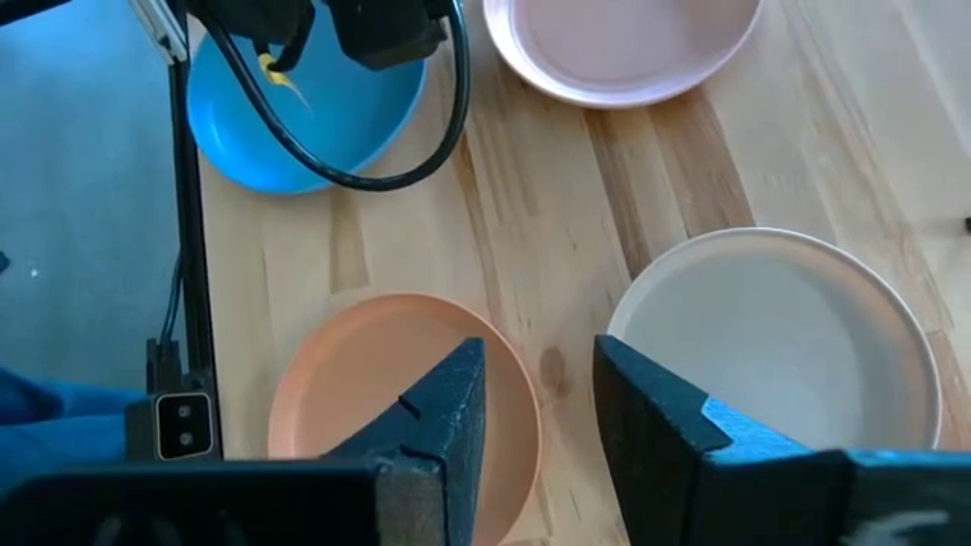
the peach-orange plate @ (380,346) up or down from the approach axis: down
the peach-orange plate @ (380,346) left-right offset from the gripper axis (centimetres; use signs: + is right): -9
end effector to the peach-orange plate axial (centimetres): 22
